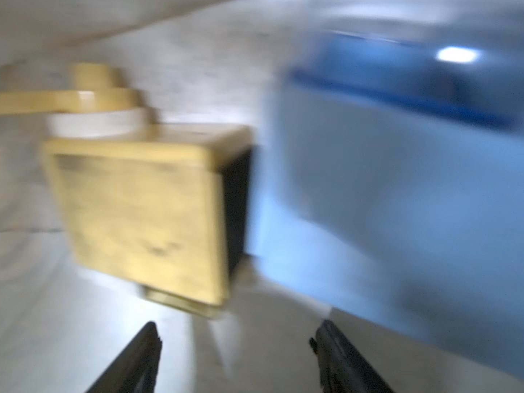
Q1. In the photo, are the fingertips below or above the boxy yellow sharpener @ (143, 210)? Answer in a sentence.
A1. The fingertips appear below the boxy yellow sharpener @ (143, 210) in the photo.

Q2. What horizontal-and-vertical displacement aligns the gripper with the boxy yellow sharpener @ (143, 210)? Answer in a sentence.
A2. Translate 0.034 meters to the left and 0.047 meters up.

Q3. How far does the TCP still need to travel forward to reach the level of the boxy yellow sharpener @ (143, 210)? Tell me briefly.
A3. Around 0.010 meters forward.

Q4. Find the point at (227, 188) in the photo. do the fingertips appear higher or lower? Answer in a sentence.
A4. The fingertips are lower in the photo.

